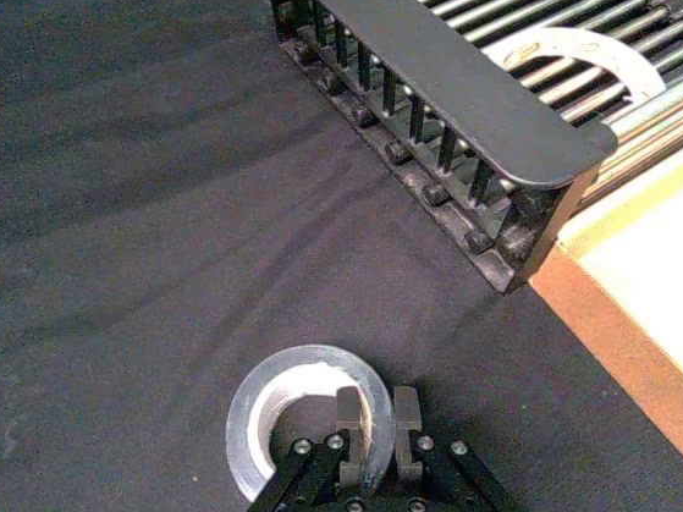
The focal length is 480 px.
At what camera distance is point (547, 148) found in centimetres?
13.9

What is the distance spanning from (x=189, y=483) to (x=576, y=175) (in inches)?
6.79

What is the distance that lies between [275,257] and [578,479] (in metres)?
0.155

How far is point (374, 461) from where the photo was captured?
167 millimetres

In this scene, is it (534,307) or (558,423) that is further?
(534,307)

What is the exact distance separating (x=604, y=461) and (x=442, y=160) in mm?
138

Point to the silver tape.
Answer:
(308,413)

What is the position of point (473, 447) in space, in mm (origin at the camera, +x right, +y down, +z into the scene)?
(50, 73, 181)

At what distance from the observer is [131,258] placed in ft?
0.780

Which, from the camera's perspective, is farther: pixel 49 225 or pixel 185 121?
pixel 185 121

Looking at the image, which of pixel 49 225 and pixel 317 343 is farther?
pixel 49 225

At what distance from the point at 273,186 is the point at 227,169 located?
1.14 inches

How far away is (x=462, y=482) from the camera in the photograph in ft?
0.465

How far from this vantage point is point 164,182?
0.261 metres

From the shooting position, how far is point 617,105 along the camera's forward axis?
252 millimetres

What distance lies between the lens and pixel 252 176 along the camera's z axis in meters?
0.258

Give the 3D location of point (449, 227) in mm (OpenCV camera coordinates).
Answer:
(51, -13, 226)

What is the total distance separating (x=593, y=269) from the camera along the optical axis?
212 mm
